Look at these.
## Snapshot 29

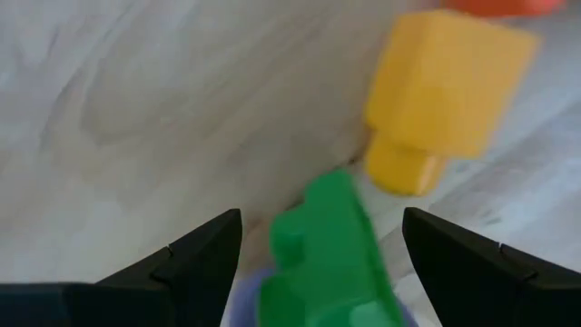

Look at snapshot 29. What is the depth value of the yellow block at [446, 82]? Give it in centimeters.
9.8

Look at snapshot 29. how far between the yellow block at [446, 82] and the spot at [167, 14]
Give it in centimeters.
10.4

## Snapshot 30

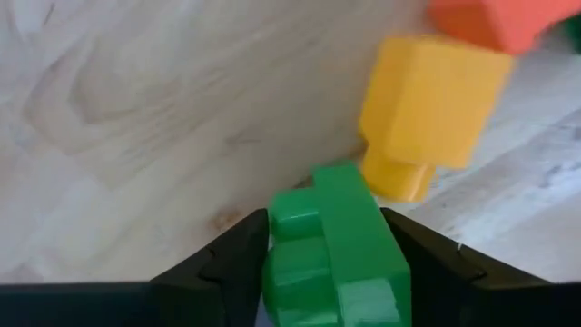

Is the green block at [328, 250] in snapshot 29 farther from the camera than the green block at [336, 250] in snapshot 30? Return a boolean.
True

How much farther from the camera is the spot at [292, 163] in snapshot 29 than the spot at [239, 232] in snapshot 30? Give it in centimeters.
5.6

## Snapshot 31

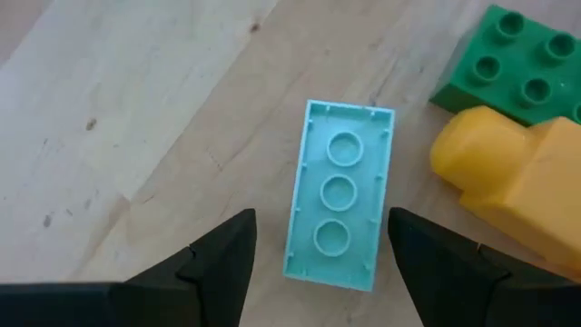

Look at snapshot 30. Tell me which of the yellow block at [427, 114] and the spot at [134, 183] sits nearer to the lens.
yellow block at [427, 114]

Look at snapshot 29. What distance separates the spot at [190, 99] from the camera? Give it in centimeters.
12.5

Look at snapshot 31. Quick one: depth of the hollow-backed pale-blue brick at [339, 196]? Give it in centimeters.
10.7

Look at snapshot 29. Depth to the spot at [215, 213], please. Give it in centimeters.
15.1

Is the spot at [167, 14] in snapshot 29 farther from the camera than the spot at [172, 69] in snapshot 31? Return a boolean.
False

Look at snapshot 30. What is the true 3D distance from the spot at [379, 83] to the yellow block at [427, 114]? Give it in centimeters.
2.4

